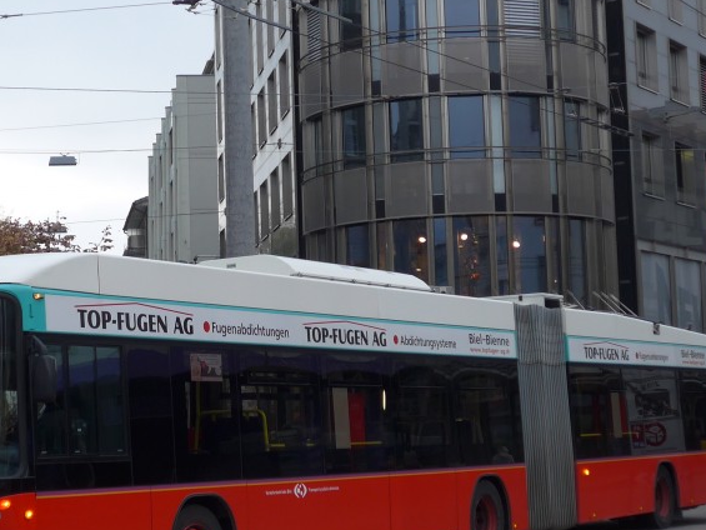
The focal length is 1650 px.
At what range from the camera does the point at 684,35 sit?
50.9 metres

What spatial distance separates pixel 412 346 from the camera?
57.1 feet

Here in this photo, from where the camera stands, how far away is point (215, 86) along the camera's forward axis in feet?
242

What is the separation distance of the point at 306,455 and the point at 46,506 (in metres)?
3.72

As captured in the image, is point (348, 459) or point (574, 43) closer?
point (348, 459)

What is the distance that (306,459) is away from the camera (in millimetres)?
15342

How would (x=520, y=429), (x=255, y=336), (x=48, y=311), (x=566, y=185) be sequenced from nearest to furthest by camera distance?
(x=48, y=311)
(x=255, y=336)
(x=520, y=429)
(x=566, y=185)

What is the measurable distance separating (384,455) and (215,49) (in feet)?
154

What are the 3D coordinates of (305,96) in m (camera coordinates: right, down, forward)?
(-1.29, -4.57, 44.96)

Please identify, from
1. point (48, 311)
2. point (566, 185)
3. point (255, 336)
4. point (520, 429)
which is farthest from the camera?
point (566, 185)

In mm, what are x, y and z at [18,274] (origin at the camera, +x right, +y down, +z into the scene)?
(-2530, 72, 12361)

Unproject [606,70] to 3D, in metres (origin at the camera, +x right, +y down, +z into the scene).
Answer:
(6.89, -5.30, 45.70)

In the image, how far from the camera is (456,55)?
4196 cm

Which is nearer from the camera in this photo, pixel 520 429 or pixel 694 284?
pixel 520 429

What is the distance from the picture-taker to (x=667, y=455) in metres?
23.1

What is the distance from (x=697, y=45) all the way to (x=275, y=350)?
3935 cm

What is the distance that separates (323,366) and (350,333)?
697 millimetres

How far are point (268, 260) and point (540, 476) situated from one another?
16.7ft

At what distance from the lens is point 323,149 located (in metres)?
44.0

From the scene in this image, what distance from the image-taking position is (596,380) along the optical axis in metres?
21.2

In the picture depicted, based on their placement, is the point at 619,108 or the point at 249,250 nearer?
the point at 249,250

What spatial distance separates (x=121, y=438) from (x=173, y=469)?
697 millimetres

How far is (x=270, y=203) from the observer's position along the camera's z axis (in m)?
53.0
